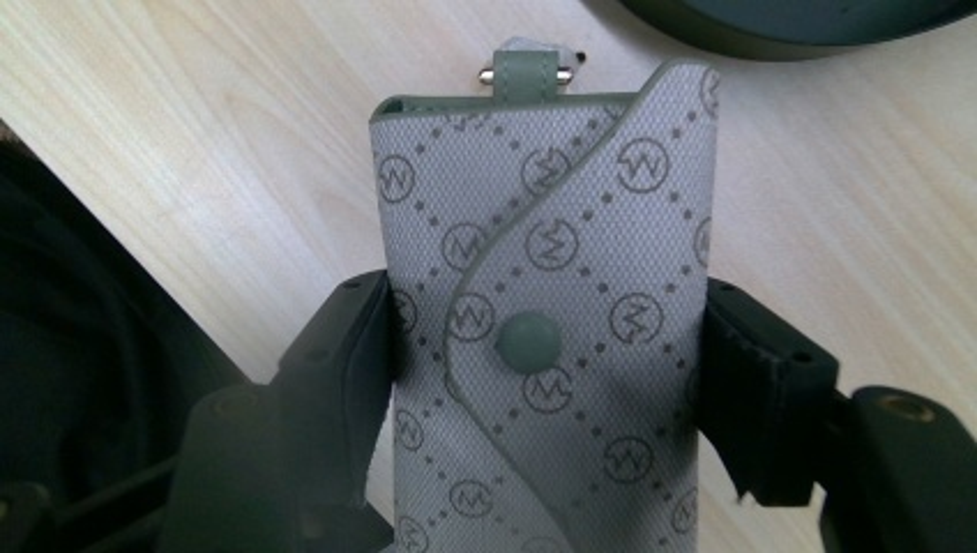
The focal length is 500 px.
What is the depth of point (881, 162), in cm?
14.9
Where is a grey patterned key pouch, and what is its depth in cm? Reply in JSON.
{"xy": [544, 187], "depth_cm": 7.9}
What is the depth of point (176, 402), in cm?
24.4
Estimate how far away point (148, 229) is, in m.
0.180
